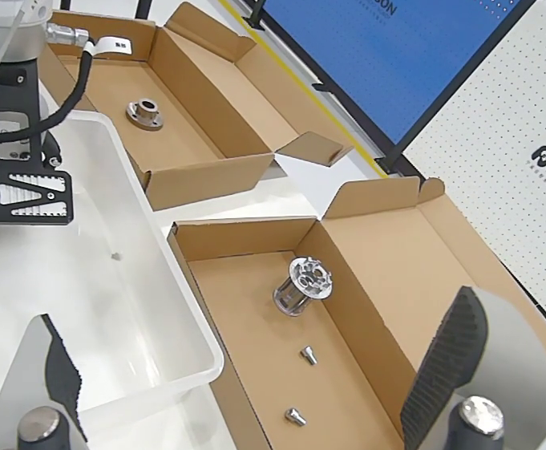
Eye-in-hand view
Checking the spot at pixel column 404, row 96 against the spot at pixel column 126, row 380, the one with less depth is the spot at pixel column 126, row 380.
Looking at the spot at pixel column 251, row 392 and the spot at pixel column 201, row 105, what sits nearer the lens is the spot at pixel column 251, row 392.
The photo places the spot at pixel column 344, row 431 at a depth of 38.9 cm.
